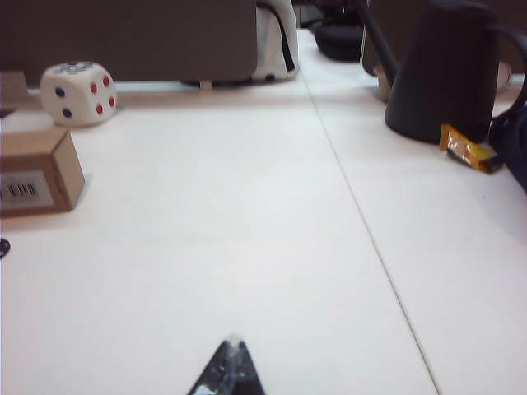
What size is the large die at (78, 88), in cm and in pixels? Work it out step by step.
Real span ≈ 10.3 cm
Endpoints: (78, 62), (78, 126)
Span in the image = 126 - 62 = 64 px
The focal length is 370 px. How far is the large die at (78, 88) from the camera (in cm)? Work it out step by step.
Distance = focal length · real span / span in the image = 370 · 10.3 / 64 = 59.5 cm
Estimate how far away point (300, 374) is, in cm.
23.4
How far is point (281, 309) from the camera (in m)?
0.28
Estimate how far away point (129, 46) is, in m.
0.69
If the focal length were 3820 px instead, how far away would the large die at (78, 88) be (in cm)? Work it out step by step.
Distance = focal length · real span / span in the image = 3820 · 10.3 / 64 = 614.8 cm
